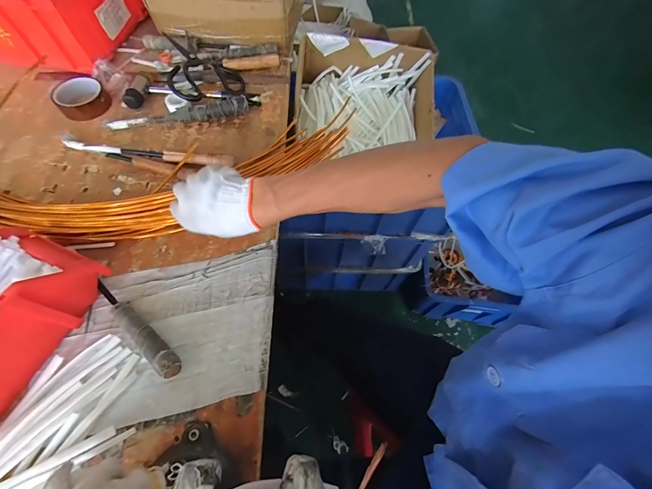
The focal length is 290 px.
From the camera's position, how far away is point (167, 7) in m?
0.654

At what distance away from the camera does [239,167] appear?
54.9cm

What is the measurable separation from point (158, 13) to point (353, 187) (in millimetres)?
698

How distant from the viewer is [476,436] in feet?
1.174

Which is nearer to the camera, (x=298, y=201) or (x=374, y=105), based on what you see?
(x=298, y=201)

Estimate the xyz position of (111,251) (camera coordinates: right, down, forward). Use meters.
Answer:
(-0.333, 0.011, 0.453)

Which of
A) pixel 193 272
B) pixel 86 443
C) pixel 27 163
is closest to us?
pixel 86 443

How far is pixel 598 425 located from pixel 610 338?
0.081 m

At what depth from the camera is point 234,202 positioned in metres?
0.378

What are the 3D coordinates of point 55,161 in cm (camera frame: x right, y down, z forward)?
(-49.8, -15.3, 53.8)

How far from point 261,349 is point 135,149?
0.436 meters

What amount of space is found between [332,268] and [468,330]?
68.5 centimetres

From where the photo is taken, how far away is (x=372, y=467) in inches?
12.97

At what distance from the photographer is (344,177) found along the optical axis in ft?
1.118

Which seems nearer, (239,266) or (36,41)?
(239,266)

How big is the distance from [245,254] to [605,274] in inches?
16.17

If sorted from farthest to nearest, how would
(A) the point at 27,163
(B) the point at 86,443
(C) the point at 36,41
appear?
(C) the point at 36,41 > (A) the point at 27,163 > (B) the point at 86,443

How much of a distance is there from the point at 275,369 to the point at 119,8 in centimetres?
116.1

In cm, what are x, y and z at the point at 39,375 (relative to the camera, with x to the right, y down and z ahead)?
(-36.1, 16.5, 36.6)

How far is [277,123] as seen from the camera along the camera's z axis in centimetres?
60.9

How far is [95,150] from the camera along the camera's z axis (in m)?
0.527

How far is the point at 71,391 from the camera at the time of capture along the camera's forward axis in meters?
0.356

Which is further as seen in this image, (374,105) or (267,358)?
(374,105)
